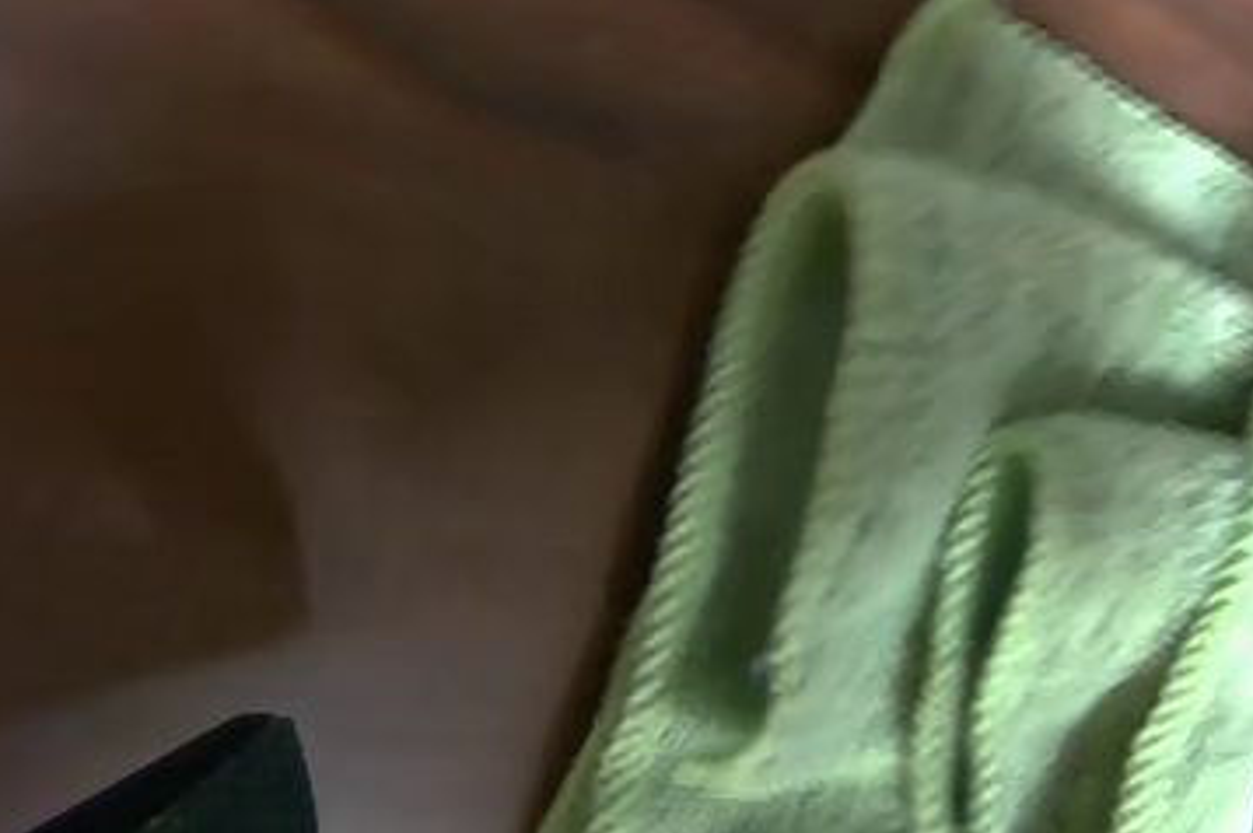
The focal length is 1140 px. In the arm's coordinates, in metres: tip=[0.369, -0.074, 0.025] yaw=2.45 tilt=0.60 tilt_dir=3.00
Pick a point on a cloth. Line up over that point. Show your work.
Cloth: at (1174, 474)
Spot straight below the gripper: (611, 642)
Error right in the picture ≈ 0.056 m
Error up in the picture ≈ 0.018 m
Picture right, in the arm's axes = (cos(yaw), sin(yaw)) = (cos(2.45), sin(2.45)) = (-0.770, 0.638)
Picture up, in the arm's axes = (-sin(yaw), cos(yaw)) = (-0.638, -0.770)
Move = error right * picture right + error up * picture up = 0.056 * (-0.770, 0.638) + 0.018 * (-0.638, -0.770) = (-0.055, 0.022) m
Target = tip + move = (0.369, -0.074) + (-0.055, 0.022) = (0.314, -0.052) m
Length of the move = sqrt((-0.055)^2 + 0.022^2) = 0.059 m
Lined up to begin with (within 0.02 m)? 0.059 >= 0.02, so no
